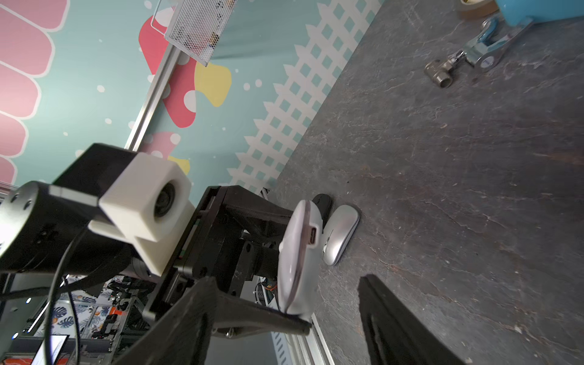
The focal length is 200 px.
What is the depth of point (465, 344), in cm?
21.3
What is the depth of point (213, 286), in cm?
8.9
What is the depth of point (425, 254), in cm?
27.3
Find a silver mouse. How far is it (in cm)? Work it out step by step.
Location: (339, 233)
Edges: (323, 260), (351, 206)
Size in the image = √((351 − 323)² + (260 − 206)²) = 61 px
Physical size ≈ 10.9 cm
Distance from the camera = focal length × physical size / size in the image = 200 × 10.9 / 61 = 35.7 cm
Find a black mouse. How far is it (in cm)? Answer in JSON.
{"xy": [323, 203], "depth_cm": 44.1}
